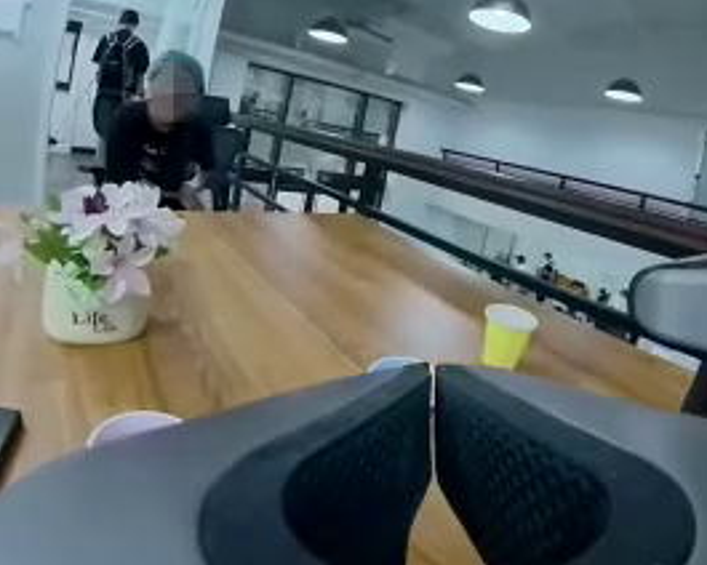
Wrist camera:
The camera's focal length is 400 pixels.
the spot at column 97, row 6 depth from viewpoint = 262.4 centimetres
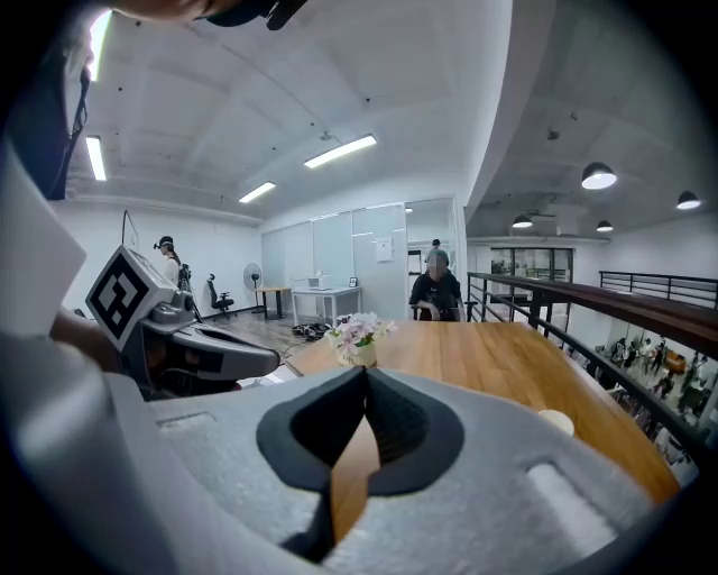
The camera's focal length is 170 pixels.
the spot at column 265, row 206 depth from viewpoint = 476.7 centimetres
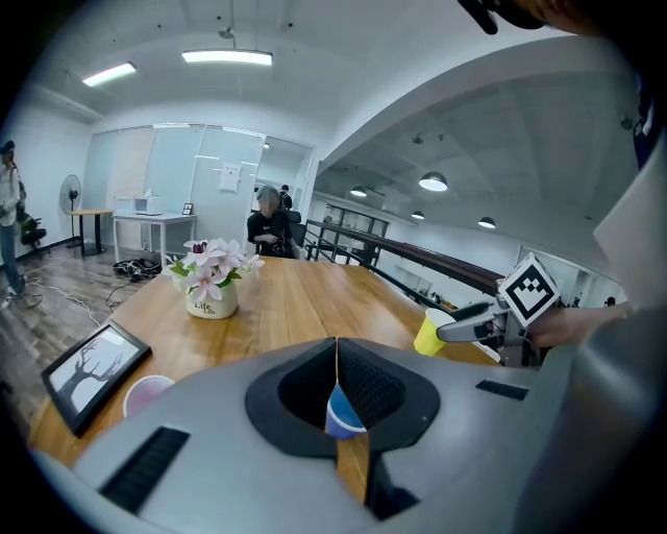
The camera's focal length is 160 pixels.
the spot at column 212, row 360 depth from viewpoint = 21.0 centimetres
